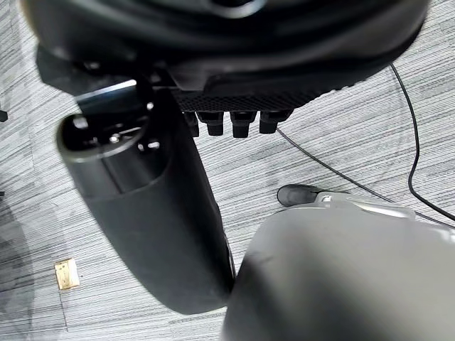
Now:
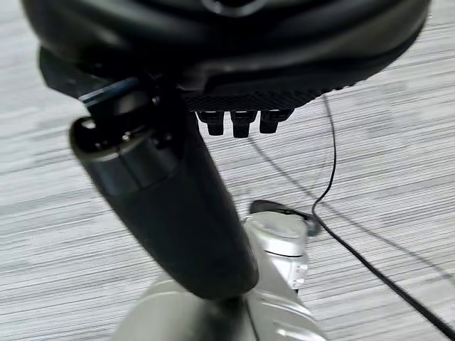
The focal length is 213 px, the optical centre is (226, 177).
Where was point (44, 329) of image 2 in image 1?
[120, 307]
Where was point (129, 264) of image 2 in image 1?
hidden
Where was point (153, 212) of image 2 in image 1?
on the gripper
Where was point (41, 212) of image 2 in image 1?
hidden
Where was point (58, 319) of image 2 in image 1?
[129, 299]
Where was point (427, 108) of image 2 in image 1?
out of view
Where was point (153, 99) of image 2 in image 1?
on the gripper
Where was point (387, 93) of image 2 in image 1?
[433, 36]
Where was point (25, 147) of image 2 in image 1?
hidden
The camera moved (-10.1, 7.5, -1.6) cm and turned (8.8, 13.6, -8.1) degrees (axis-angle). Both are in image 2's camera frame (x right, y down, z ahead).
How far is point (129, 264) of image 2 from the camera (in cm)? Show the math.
Same point in image 1: hidden, so can't triangulate
Estimated depth ≈ 63.1 cm
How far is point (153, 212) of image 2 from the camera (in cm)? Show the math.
Same point in image 1: it moves with the camera, so can't triangulate
Estimated depth ≈ 5.2 cm
